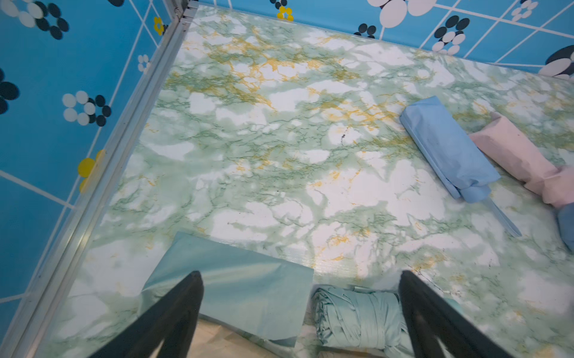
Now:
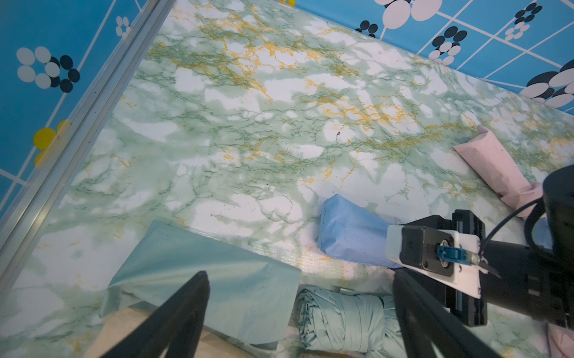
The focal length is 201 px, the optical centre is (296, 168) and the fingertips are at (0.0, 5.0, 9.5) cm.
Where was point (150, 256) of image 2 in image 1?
[175, 263]
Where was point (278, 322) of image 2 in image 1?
[293, 319]
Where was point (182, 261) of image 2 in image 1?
[202, 266]
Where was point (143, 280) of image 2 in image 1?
[170, 284]
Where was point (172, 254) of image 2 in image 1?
[194, 261]
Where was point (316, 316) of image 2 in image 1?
[331, 313]
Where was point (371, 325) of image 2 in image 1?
[386, 321]
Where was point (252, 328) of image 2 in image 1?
[269, 325]
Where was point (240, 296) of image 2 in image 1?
[257, 296]
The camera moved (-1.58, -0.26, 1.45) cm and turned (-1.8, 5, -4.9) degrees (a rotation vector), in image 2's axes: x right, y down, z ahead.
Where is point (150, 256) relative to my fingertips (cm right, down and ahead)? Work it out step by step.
Match in image 1: (175, 263)
Lens distortion: small
With the camera's turn undone = (175, 263) rotated by (1.8, -5, 4.9) degrees = (144, 249)
Disparity in y = 249 - 256 = -7 px, too small to triangulate
Depth by eye ~ 20.0 cm
Right of the camera ~ -14.6 cm
Down from the camera ~ 8.2 cm
Offset = (right, down, depth) - fingertips = (-14.6, 8.2, 20.0) - (0.0, 5.0, 9.5) = (-14.6, 3.2, 10.5) cm
If I closed now, would that point be between the fingertips? no
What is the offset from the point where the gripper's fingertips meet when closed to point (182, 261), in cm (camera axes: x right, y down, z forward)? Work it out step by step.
Match in image 1: (202, 266)
Lens distortion: small
With the camera's turn undone = (202, 266) rotated by (1.8, -5, 4.9) degrees = (173, 253)
Disparity in x = 173 - 182 = -9 px, too small to triangulate
Depth by eye ~ 20.3 cm
Right of the camera ~ -11.5 cm
Down from the camera ~ 8.9 cm
Offset = (right, down, depth) - fingertips = (-11.5, 8.9, 20.3) - (0.0, 5.0, 9.5) = (-11.5, 3.9, 10.8) cm
If I closed now, would that point be between the fingertips? no
